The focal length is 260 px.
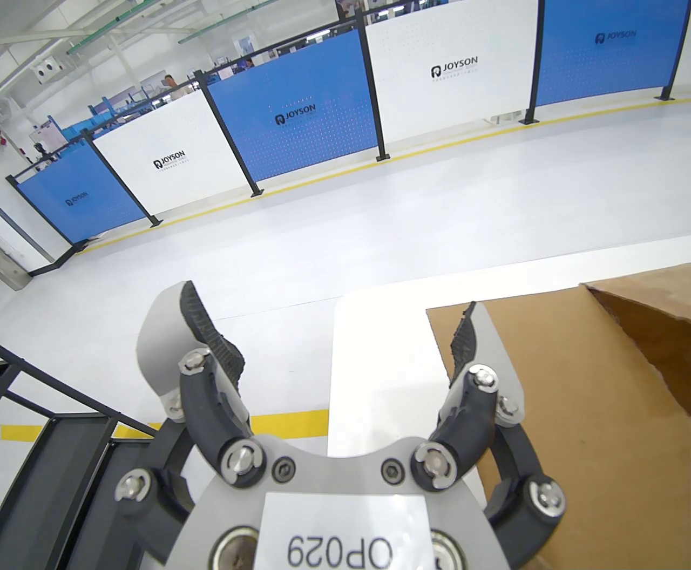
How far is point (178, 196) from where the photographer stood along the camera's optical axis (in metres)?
2.97

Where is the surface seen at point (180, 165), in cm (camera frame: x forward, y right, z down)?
(272.4, -168.8, -136.5)

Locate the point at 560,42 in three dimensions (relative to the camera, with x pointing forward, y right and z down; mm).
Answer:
(1894, 1891, -2095)

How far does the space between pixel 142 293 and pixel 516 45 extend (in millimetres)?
3714

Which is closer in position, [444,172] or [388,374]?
[388,374]

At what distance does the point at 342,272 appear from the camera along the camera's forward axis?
155.9cm

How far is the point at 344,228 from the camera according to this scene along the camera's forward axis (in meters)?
1.90

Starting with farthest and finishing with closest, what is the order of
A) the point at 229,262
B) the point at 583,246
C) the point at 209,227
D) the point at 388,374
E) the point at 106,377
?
1. the point at 209,227
2. the point at 229,262
3. the point at 106,377
4. the point at 583,246
5. the point at 388,374

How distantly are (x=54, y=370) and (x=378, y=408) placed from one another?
2457mm

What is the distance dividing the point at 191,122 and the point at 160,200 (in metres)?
1.05

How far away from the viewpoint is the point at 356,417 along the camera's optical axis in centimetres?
31.8

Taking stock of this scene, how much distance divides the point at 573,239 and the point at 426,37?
200.4 cm

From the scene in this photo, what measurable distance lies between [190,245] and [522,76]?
11.078 feet

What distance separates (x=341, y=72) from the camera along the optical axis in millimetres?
2149

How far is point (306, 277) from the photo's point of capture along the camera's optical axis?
1626mm

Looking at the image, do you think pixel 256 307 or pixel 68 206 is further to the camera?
pixel 68 206

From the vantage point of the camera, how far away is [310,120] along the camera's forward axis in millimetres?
2411

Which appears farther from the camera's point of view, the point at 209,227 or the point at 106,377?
the point at 209,227

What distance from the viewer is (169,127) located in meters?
2.46

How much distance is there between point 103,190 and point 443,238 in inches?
148.02

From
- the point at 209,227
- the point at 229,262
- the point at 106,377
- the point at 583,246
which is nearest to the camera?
the point at 583,246

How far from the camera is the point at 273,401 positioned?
1.11 metres

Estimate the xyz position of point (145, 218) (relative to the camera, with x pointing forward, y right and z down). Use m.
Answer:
(3.233, -2.451, -0.933)
